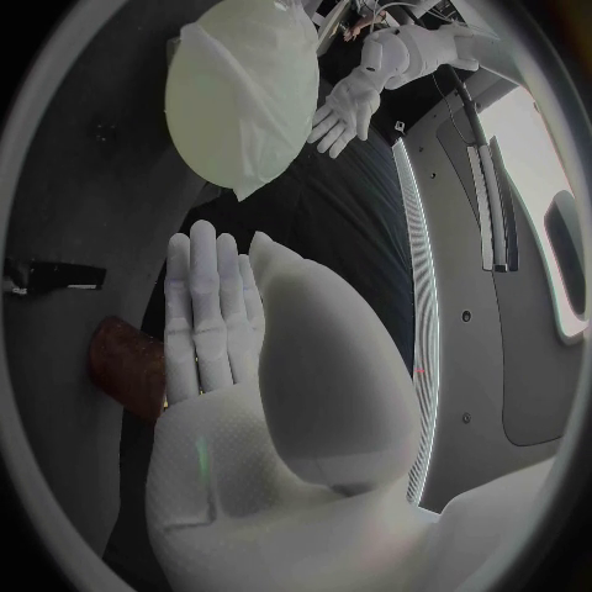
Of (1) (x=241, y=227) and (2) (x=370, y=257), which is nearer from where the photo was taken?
(1) (x=241, y=227)

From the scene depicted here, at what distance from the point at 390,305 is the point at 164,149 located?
1.29 m

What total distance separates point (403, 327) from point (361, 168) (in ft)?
3.69

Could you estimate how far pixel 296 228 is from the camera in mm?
778

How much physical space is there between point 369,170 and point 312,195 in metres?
0.86

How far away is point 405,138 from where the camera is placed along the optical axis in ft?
5.34

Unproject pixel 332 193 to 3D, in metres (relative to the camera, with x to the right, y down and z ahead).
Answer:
(0.256, -0.512, 0.943)

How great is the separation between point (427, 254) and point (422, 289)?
11.11 inches

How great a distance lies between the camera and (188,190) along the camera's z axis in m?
0.25

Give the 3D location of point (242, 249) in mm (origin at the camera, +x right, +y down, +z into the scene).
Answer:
(-195, -146, 637)

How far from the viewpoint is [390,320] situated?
1.05 metres

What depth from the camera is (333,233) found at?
35.14 inches

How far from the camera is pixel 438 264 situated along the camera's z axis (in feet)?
3.76

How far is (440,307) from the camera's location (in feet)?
3.51

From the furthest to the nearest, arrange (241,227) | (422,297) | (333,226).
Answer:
(422,297) → (333,226) → (241,227)

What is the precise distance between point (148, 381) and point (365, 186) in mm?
1505

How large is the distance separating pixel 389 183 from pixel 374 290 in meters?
1.15

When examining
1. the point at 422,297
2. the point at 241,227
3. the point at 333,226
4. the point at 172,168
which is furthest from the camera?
the point at 422,297

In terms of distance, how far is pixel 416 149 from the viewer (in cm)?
146.3

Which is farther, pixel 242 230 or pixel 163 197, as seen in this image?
pixel 242 230

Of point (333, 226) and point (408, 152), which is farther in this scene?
point (408, 152)

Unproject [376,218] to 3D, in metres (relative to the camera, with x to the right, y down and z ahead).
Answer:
(0.672, -0.483, 1.153)

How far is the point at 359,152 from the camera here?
4.111ft
